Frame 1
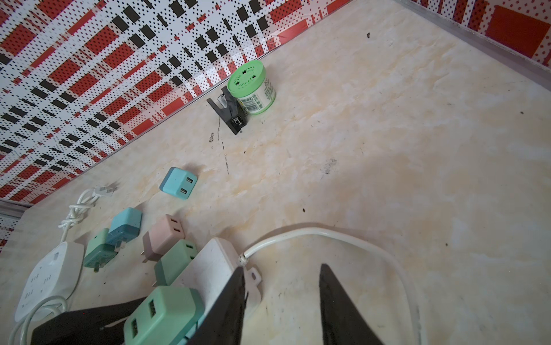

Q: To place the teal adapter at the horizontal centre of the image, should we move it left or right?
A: right
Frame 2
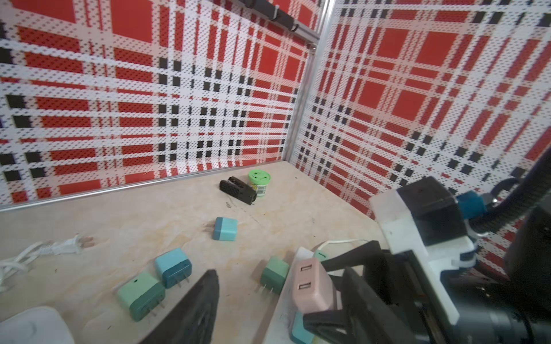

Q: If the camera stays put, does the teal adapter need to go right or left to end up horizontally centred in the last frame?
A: right
